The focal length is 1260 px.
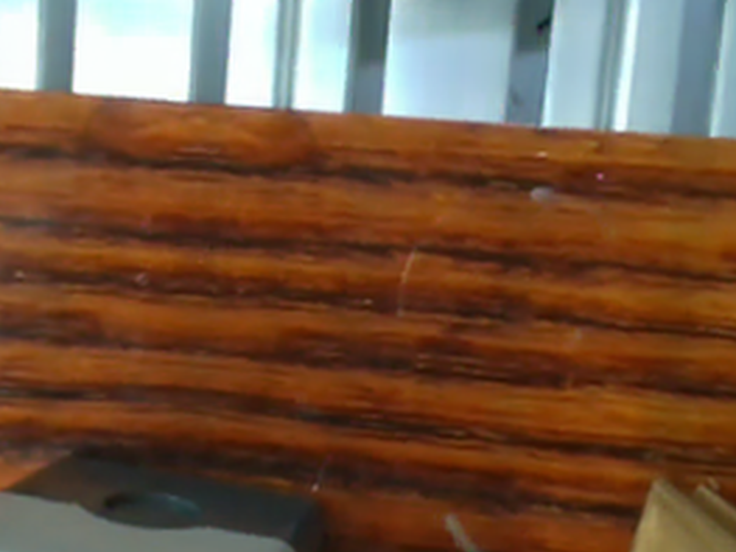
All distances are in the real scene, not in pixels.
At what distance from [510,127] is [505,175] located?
0.012 m

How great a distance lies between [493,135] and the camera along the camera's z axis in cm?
31.0

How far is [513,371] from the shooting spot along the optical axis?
1.025ft

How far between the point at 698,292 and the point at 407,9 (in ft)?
0.323

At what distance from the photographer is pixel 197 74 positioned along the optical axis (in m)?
0.317

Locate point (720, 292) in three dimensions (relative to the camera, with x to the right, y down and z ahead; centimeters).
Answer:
(8.5, 0.4, 30.6)

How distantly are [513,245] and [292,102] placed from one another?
0.065m

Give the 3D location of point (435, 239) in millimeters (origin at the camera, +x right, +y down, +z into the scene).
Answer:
(17, -9, 313)

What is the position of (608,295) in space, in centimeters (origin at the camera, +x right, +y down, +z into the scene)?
(5.9, 0.5, 30.9)

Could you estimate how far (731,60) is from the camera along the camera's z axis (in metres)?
0.303

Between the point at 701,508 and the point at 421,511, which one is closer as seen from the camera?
the point at 701,508

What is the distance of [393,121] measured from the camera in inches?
12.28

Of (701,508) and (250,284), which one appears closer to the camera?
(701,508)

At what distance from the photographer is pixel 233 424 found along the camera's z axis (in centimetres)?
32.1

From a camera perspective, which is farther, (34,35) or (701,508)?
(34,35)

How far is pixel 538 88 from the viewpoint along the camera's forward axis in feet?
1.011

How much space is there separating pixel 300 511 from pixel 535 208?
9.3 centimetres

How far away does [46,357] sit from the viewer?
0.325 metres

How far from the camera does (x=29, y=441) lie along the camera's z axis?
32.7cm

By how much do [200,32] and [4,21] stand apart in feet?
0.165
